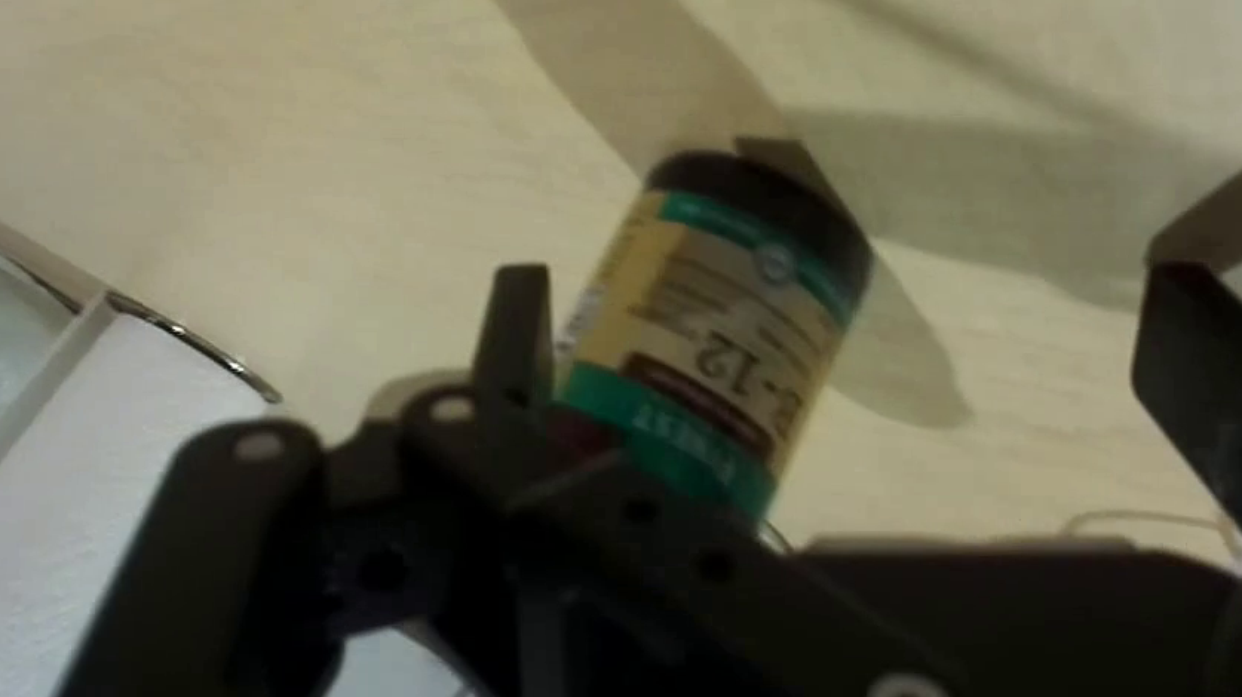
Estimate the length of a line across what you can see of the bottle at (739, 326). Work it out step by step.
Physical size: about 4.3 cm
Edges: (602, 259), (828, 370)
Size in the image = sqrt((828 - 602)^2 + (370 - 259)^2) = 252 px
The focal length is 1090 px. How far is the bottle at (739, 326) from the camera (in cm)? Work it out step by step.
Depth = focal length * physical size / size in the image = 1090 * 4.3 / 252 = 18.6 cm
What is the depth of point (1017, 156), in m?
0.164
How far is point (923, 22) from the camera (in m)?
0.149
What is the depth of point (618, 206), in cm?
24.7
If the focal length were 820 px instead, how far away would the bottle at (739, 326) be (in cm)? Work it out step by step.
Depth = focal length * physical size / size in the image = 820 * 4.3 / 252 = 14.0 cm
